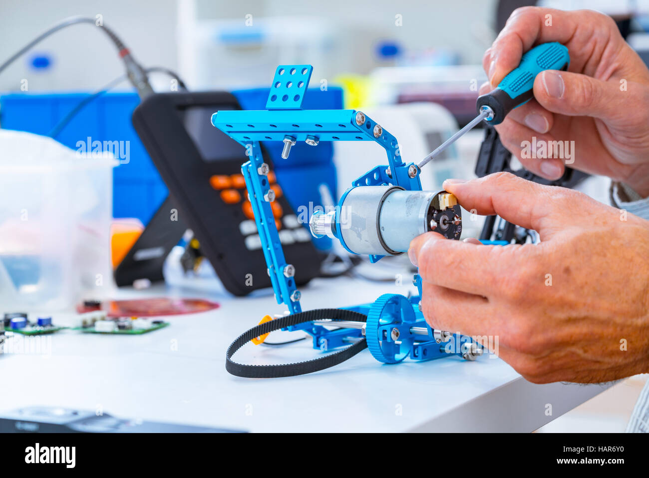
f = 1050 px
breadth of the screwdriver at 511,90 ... 0.8 inches.
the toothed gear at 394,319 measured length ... 1.5 inches.
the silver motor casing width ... 1.4 inches.
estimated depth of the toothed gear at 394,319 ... 23.1 inches.
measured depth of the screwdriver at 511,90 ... 25.2 inches.
